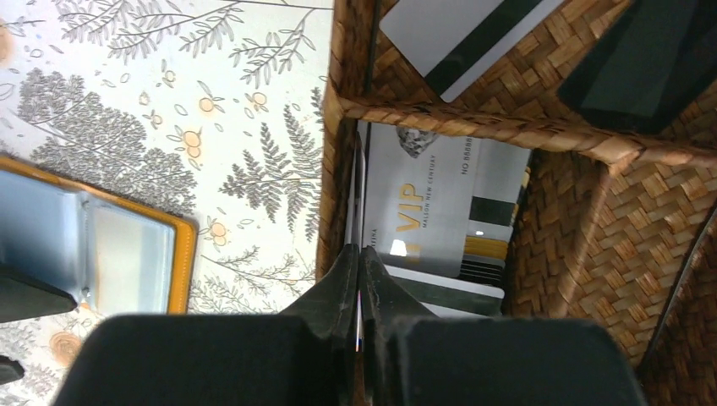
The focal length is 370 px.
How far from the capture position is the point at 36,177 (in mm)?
242

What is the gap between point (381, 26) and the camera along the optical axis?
0.180 m

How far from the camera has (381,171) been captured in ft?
0.615

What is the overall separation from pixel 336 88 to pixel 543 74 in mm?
110

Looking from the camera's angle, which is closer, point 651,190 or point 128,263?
point 651,190

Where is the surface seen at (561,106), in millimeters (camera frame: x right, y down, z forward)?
(99, -50, 180)

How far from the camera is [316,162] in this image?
21.4 cm

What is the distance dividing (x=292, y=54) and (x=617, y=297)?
22.8 cm

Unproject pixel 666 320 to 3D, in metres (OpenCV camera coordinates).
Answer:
(0.173, 0.064, 0.206)

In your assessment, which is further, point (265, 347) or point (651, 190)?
point (651, 190)

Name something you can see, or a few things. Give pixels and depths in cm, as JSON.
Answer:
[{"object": "VIP card", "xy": [414, 212], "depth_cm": 19.1}]

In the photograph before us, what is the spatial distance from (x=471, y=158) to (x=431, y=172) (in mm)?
20

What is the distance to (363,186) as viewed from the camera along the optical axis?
0.185 m

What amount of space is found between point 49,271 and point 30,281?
0.018 meters

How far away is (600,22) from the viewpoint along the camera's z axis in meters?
0.166

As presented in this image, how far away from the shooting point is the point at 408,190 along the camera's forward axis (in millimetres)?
188

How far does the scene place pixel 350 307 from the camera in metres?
0.084

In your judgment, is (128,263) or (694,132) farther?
(128,263)
